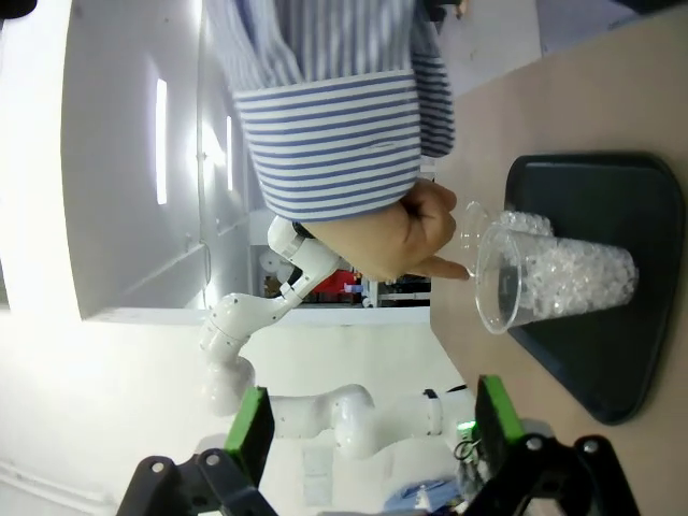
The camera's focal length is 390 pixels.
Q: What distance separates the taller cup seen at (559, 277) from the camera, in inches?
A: 11.7 in
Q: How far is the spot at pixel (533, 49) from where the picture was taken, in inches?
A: 74.2 in
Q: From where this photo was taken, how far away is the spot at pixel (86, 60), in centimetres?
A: 167.5 cm
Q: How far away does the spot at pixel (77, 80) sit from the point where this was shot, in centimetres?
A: 164.0 cm
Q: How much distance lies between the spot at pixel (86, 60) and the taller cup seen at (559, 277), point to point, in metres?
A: 2.436 m
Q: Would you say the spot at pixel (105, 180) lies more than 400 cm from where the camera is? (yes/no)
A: No
